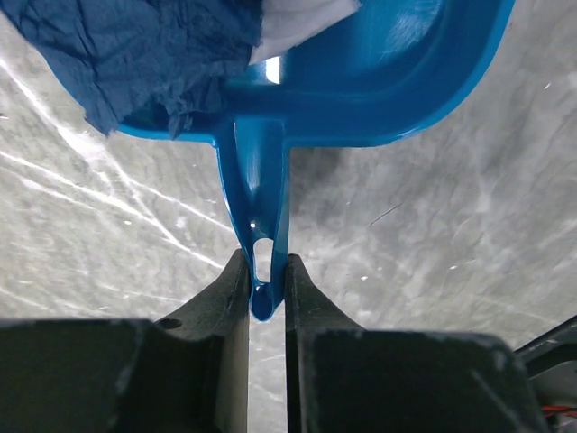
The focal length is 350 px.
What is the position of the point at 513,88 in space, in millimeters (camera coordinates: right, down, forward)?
(73, -42, 113)

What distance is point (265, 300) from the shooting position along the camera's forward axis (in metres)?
0.138

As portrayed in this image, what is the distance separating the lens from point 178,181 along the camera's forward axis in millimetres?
157

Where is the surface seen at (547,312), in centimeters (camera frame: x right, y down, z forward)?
(14.3, 5.1, 19.2)

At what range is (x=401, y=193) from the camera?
0.482 feet

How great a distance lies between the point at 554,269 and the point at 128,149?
20.3 centimetres

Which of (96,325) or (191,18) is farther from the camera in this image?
(191,18)

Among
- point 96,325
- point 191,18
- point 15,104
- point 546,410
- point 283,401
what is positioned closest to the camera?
point 96,325

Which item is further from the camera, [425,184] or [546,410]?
[546,410]

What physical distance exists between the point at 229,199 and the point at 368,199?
0.217 ft

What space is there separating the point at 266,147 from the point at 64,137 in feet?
0.317

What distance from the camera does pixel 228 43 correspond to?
0.081 m

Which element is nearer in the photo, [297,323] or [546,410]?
[297,323]

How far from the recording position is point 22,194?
174 millimetres

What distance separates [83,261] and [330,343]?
214 mm

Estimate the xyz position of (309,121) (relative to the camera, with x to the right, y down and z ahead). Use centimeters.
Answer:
(0.6, -2.8, 10.3)

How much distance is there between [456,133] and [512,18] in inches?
1.48

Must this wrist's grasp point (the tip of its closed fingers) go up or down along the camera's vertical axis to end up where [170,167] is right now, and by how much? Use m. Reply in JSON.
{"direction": "up", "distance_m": 0.040}

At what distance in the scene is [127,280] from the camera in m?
0.217

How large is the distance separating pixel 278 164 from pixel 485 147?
0.257ft

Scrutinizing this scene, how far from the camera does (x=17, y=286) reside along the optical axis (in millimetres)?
238

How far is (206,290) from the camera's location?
10.3cm

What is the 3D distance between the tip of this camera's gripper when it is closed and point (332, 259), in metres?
0.043

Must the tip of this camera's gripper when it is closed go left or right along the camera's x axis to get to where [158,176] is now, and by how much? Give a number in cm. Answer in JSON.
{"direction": "left", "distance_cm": 5.1}

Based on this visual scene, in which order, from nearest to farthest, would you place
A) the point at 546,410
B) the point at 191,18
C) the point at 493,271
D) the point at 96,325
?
the point at 96,325 < the point at 191,18 < the point at 493,271 < the point at 546,410

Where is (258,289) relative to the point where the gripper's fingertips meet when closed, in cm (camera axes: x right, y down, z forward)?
(-0.5, 0.9, -1.3)

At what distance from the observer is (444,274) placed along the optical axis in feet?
0.589
